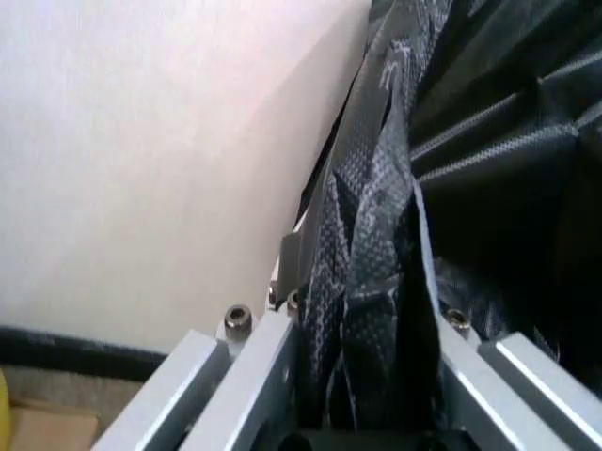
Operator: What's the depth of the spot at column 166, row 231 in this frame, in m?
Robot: 0.369 metres.
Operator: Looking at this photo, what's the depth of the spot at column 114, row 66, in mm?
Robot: Around 282 millimetres.
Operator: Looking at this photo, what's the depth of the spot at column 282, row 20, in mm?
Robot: About 288 millimetres.
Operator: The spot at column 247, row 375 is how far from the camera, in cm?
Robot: The depth is 6.9 centimetres.
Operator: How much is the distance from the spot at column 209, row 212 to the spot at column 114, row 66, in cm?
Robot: 14.8 centimetres or so.
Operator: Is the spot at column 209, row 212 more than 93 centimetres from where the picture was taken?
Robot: Nope
